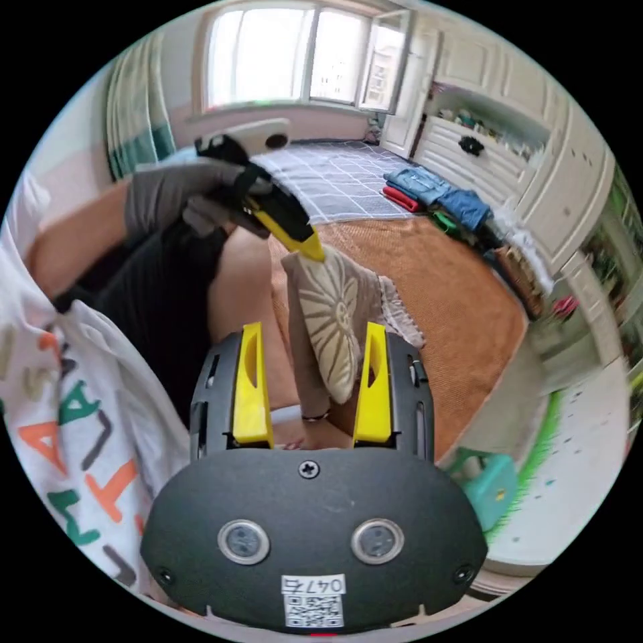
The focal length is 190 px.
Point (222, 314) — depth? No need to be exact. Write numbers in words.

two hundred seventy-eight millimetres

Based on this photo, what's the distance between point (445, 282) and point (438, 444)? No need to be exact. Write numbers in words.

four hundred seventy-seven millimetres

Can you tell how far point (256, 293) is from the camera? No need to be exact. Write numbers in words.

three hundred four millimetres

